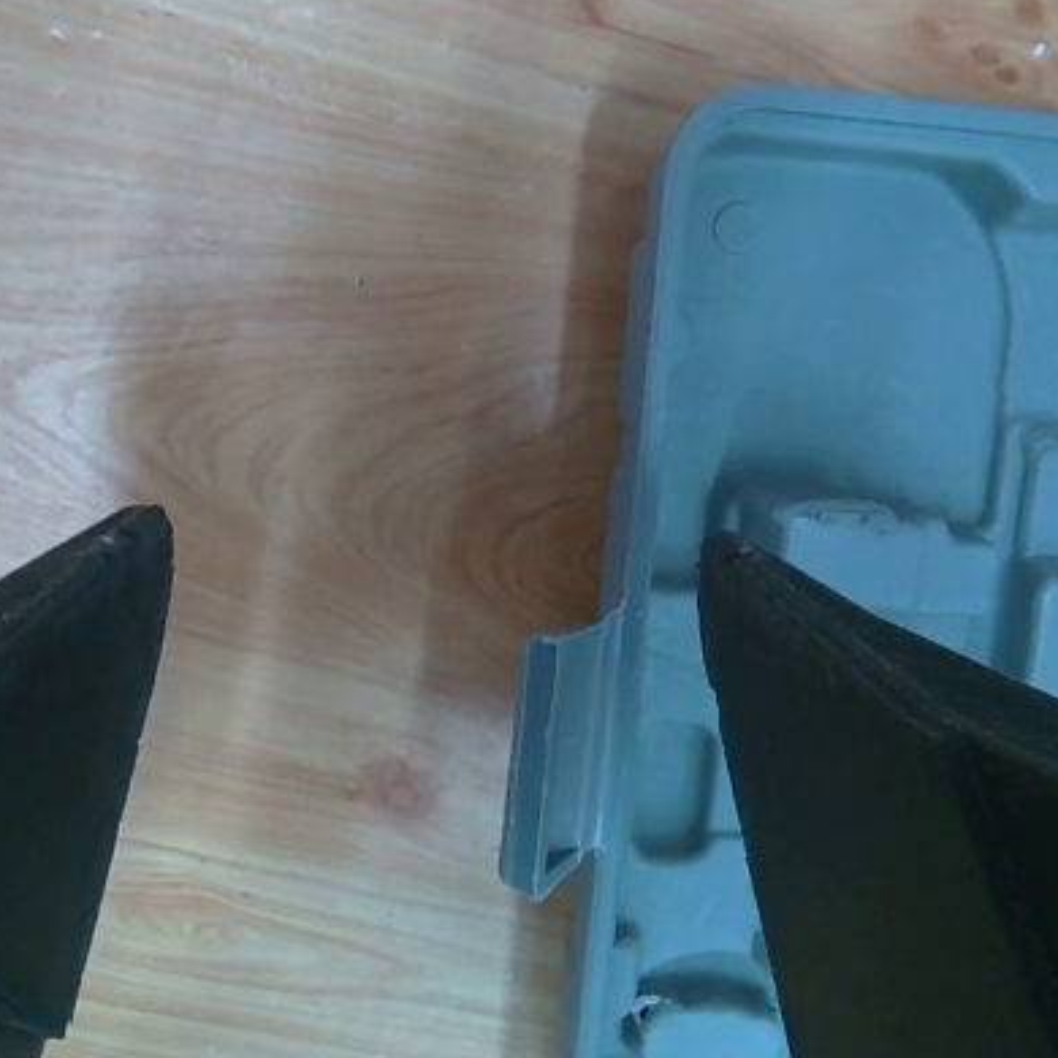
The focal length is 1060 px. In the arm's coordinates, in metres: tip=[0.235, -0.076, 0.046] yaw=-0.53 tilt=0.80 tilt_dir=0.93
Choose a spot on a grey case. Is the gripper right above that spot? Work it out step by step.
Grey case: at (956, 354)
Spot straight below the gripper: (409, 507)
Offset right in the picture ≈ 0.093 m
Offset up in the picture ≈ 0.029 m
Picture right, in the arm's axes = (cos(yaw), sin(yaw)) = (cos(-0.53), sin(-0.53)) = (0.863, -0.506)
Picture up, in the arm's axes = (-sin(yaw), cos(yaw)) = (0.506, 0.863)
Move = offset right × picture right + offset up × picture up = 0.093 × (0.863, -0.506) + 0.029 × (0.506, 0.863) = (0.095, -0.022) m
New position = tip + move = (0.235, -0.076) + (0.095, -0.022) = (0.330, -0.098) m
Distance to move = √(0.095² + (-0.022)²) = 0.098 m
Lined up (within 0.02 m)? 0.098 ≥ 0.02, so no
